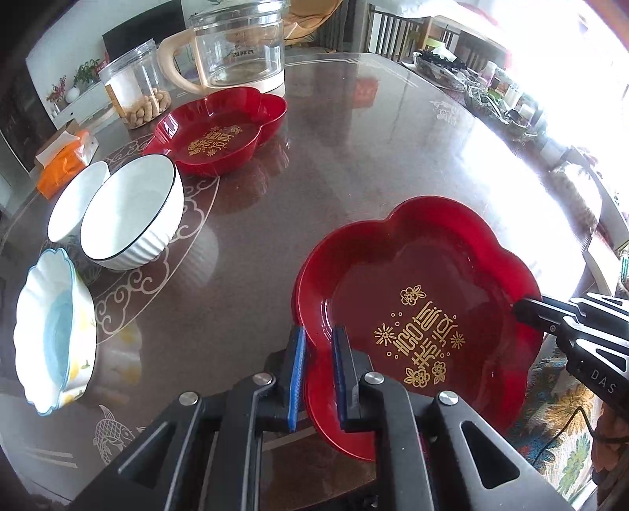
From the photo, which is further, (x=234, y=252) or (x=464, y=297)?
(x=234, y=252)

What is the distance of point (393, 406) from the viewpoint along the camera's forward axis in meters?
0.063

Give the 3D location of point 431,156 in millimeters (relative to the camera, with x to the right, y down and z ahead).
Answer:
(147, -147, 264)

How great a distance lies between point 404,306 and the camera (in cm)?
15.7

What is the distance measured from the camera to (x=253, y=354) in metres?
0.167

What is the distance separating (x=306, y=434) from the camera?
0.475ft

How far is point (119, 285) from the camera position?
0.595ft

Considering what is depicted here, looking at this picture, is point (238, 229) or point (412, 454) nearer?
point (412, 454)

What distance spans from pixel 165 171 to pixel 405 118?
1.087 ft

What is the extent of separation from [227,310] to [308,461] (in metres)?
0.133

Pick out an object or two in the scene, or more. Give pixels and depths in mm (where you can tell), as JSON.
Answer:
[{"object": "peanut jar", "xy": [134, 90]}, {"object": "smaller red plate", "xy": [220, 130], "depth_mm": 262}, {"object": "large red flower-shaped plate", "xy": [433, 252], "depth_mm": 171}, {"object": "brown table", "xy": [354, 157], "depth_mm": 252}, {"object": "glass kettle", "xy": [240, 47]}, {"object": "orange tissue pack", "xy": [63, 157]}]

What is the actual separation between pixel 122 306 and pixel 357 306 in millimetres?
215

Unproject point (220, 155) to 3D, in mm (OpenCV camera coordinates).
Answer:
(-112, -133, 241)

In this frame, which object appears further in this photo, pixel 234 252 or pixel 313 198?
pixel 313 198

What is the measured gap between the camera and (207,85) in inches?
11.46

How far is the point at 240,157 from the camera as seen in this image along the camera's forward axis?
208 mm

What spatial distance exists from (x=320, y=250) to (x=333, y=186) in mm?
113

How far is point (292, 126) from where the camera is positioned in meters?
0.275
